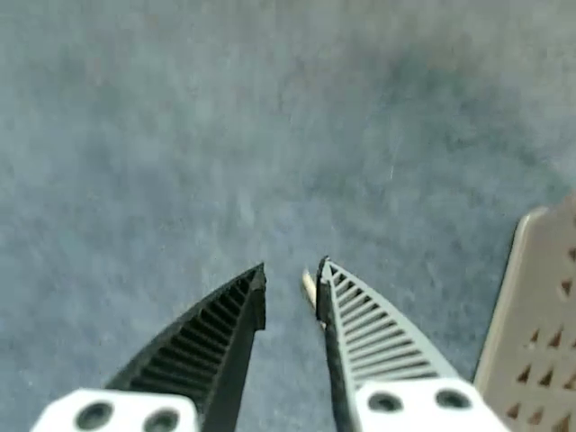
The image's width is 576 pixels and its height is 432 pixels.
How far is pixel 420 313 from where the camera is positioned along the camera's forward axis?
8.39 inches

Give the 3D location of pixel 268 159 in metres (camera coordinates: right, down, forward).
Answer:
(-0.011, -0.034, 0.241)

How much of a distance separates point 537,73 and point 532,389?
0.669 ft

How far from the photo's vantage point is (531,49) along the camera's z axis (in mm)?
273

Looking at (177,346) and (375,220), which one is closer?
(177,346)

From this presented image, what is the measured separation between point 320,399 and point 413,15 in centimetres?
25.2

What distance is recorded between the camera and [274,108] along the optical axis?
0.254 meters

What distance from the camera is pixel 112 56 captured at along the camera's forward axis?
0.265 meters

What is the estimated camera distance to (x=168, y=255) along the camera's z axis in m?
0.220

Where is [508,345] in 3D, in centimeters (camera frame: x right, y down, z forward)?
(10.5, 6.1, 19.3)

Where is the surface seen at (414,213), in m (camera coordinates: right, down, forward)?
(0.072, -0.001, 0.231)

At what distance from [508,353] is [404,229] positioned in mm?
78

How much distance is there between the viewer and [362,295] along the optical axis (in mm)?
113

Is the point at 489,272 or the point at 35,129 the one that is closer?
the point at 489,272

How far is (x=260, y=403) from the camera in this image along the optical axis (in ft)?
0.646

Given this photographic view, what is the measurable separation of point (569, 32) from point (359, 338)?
11.78 inches

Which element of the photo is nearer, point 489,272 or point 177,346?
point 177,346

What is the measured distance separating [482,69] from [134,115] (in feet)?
0.736

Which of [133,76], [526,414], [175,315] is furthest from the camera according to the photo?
[133,76]

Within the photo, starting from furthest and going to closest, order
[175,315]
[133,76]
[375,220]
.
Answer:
[133,76] → [375,220] → [175,315]

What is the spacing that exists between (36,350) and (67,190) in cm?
8.7

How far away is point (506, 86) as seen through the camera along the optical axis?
0.262 metres

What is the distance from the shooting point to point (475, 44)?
273 millimetres
